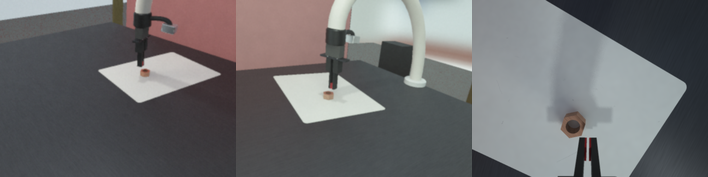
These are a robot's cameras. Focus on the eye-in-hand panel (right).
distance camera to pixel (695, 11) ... 0.161 m
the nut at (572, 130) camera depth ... 0.171 m
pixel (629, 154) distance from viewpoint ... 0.186 m
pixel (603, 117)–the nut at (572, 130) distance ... 0.053 m
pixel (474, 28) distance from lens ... 0.160 m
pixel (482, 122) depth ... 0.177 m
